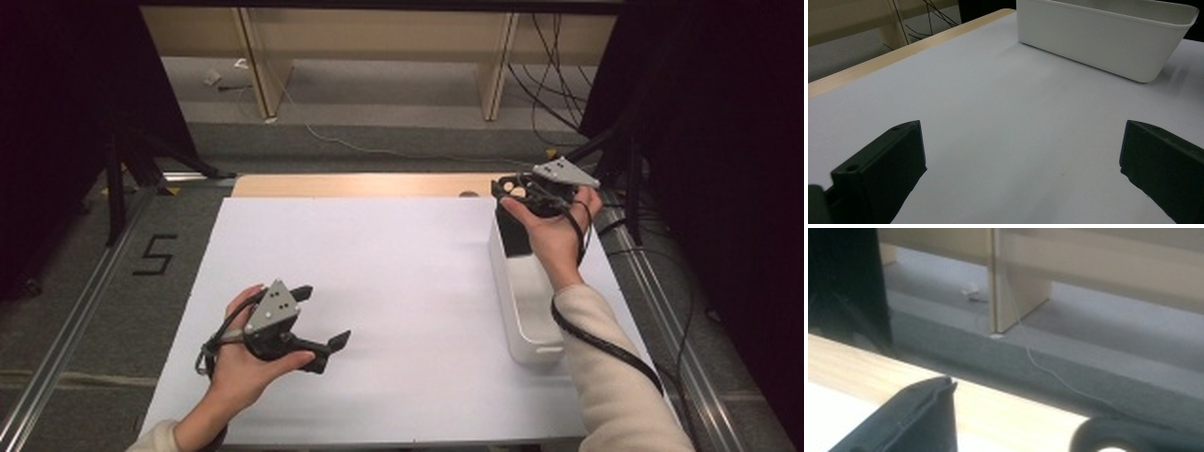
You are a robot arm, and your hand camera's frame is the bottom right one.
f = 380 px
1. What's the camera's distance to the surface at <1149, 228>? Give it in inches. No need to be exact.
54 in
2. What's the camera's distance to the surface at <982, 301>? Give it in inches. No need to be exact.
89 in
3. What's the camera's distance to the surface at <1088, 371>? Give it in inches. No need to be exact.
64 in
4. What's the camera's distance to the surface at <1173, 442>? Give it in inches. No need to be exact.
5 in
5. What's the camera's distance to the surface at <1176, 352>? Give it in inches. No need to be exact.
70 in
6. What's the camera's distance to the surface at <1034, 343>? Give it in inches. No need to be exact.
72 in
